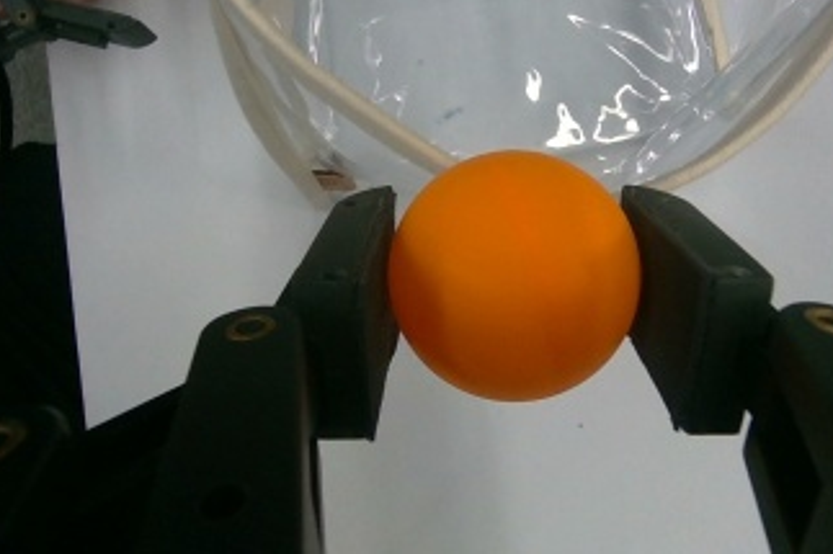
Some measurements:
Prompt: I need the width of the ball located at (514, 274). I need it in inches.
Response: ~1.7 inches

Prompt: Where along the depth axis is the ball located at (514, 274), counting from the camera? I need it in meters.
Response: ~0.088 meters

